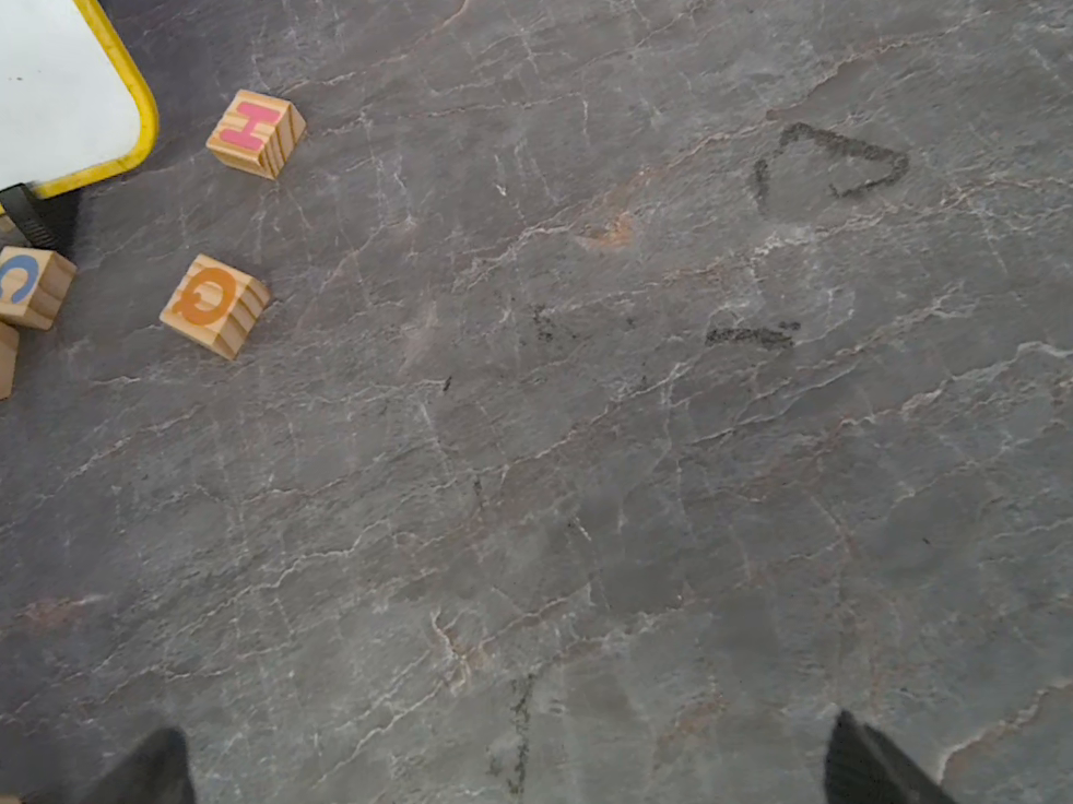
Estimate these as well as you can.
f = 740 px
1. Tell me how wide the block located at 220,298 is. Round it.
3cm
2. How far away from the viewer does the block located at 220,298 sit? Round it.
28cm
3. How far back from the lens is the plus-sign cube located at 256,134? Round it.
31cm
